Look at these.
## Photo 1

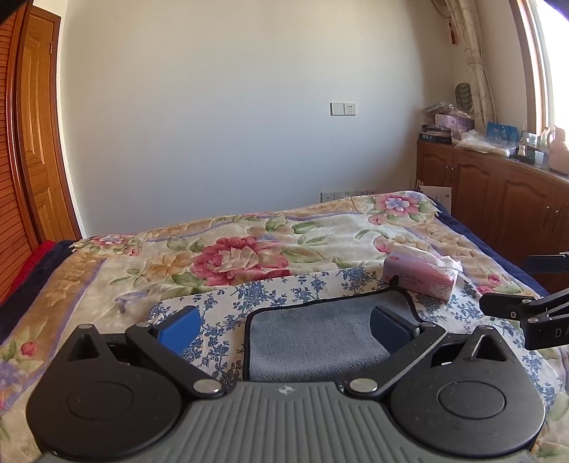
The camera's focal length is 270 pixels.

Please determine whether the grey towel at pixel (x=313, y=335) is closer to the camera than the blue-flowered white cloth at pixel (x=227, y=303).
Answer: Yep.
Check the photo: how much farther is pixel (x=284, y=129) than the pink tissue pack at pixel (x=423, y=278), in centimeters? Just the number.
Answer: 106.4
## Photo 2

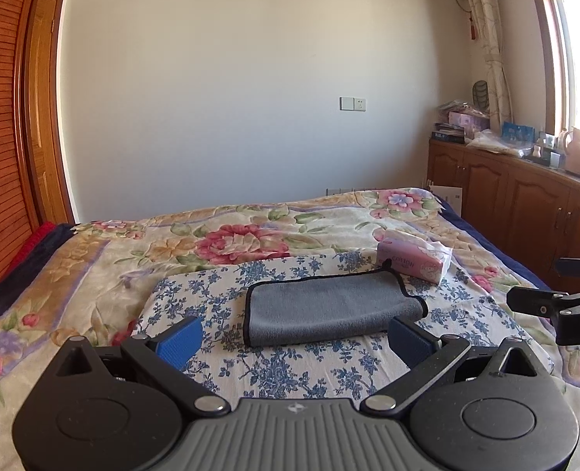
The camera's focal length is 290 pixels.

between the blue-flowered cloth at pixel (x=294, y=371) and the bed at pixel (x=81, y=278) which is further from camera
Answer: bed
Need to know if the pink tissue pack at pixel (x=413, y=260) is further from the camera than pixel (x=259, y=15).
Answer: Nope.
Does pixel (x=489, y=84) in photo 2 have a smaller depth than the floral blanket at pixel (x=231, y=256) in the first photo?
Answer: Nope.
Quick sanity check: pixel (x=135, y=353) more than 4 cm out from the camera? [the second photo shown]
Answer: Yep.
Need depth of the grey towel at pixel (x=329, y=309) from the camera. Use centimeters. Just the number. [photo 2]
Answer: 47.6
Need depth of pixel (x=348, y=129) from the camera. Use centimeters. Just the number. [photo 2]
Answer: 172.3
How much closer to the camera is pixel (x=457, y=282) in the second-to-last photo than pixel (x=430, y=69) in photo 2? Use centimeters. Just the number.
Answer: 111.0
